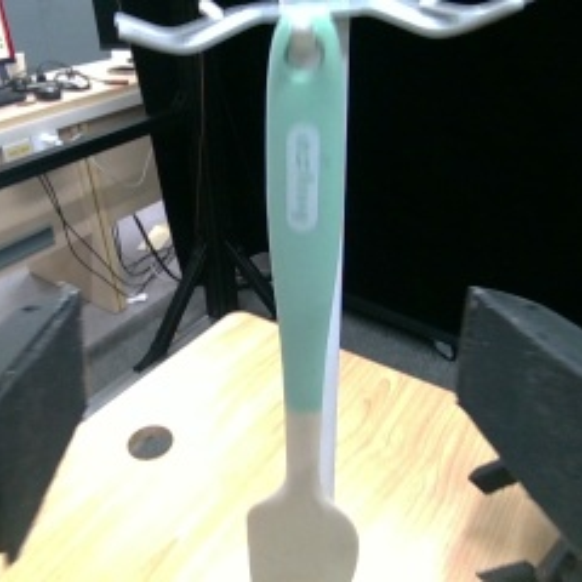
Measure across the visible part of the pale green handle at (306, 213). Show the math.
Actual span ≈ 1.8 cm
Opposite edges: (267, 213), (340, 213)
Apparent span = 340 - 267 = 73 px
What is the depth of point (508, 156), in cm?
117.3
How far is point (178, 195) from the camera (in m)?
1.728
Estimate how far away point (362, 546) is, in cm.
43.8
